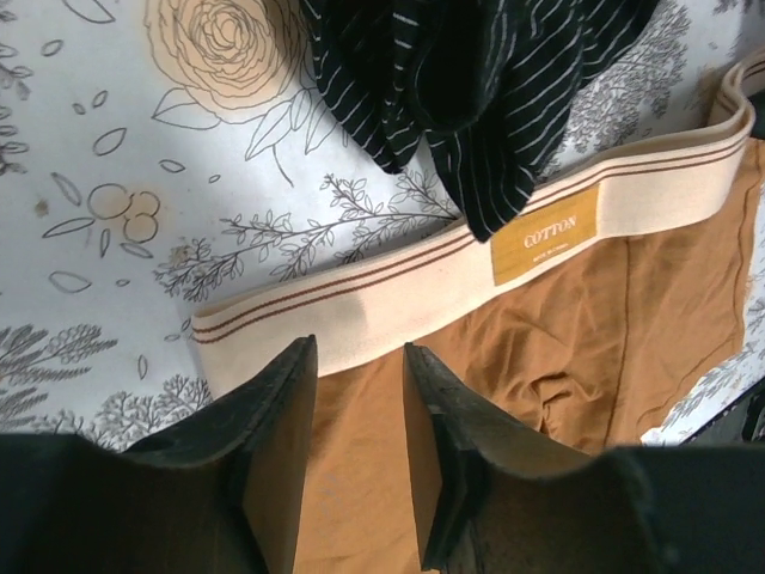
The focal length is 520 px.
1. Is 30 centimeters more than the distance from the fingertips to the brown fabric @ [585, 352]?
Yep.
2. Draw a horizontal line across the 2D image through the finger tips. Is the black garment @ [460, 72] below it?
Nope.
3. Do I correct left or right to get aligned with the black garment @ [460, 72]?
right
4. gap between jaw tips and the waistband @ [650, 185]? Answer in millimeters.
149
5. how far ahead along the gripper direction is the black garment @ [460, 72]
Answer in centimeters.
2.9
